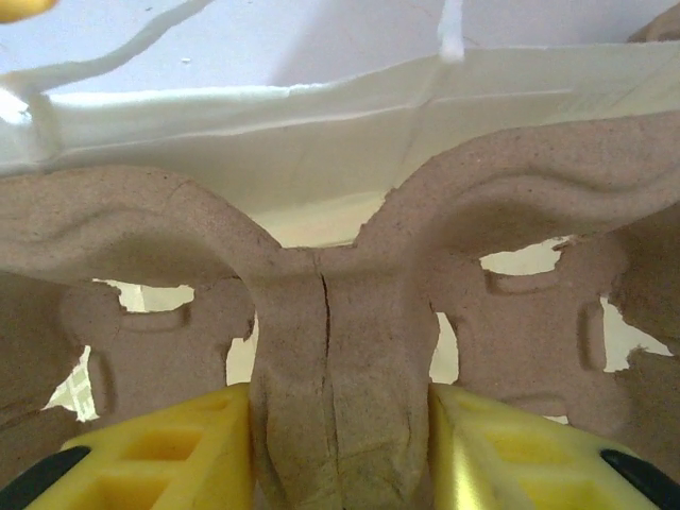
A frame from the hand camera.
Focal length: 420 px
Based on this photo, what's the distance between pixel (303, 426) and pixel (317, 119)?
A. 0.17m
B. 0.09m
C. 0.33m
A. 0.17m
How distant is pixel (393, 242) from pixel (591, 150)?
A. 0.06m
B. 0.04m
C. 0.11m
B. 0.04m
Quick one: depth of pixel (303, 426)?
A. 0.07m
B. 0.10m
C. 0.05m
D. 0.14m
A. 0.07m
